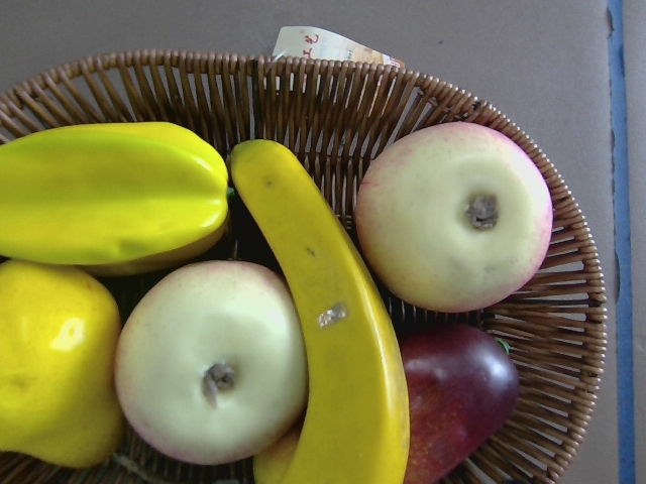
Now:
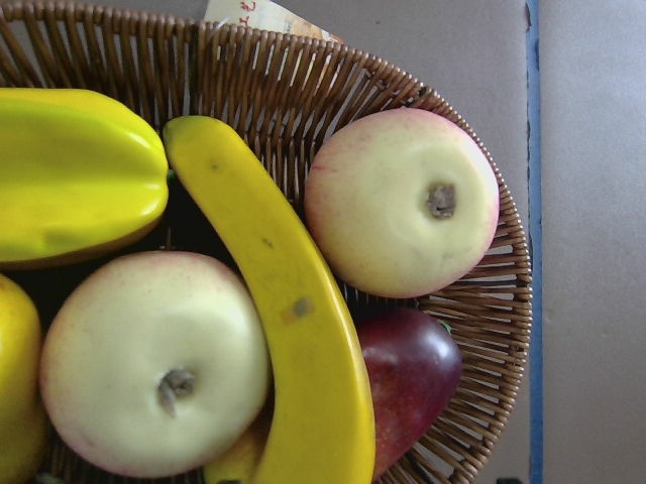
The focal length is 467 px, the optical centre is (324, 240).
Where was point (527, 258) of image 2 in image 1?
[600, 276]
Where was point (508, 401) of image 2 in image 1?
[578, 431]
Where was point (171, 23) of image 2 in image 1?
[234, 60]
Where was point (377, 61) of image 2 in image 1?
[428, 79]
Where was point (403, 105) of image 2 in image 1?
[458, 120]
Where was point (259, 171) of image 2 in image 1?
[308, 186]
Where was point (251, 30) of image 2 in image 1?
[305, 60]
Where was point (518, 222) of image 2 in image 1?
[589, 236]
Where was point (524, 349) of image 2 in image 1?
[597, 375]
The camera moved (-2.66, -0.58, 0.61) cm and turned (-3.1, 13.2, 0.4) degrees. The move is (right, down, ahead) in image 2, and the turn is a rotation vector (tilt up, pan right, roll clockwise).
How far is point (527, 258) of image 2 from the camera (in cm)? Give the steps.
Same point in image 1: (600, 276)
Lens distortion: small
With the camera's turn undone = (600, 276) rotated by (3.1, -13.2, -0.4) degrees = (470, 247)
Disparity in x = 470 - 527 = -57 px
Pixels from centre = 470 - 324 = 146 px
Depth = (focal length · move right - pixels from centre · move ahead) / disparity = (467 · (-2.66) - 146 · 0.61) / (-57) = (-1242.22 - 89.06) / (-57) = -1331.28 / (-57) = 23.4 cm
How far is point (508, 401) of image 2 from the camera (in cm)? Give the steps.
Same point in image 1: (578, 431)
Lens distortion: small
With the camera's turn undone = (578, 431) rotated by (3.1, -13.2, -0.4) degrees = (450, 385)
Disparity in x = 450 - 508 = -58 px
Pixels from centre = 450 - 324 = 126 px
Depth = (focal length · move right - pixels from centre · move ahead) / disparity = (467 · (-2.66) - 126 · 0.61) / (-58) = (-1242.22 - 76.86) / (-58) = -1319.08 / (-58) = 22.7 cm
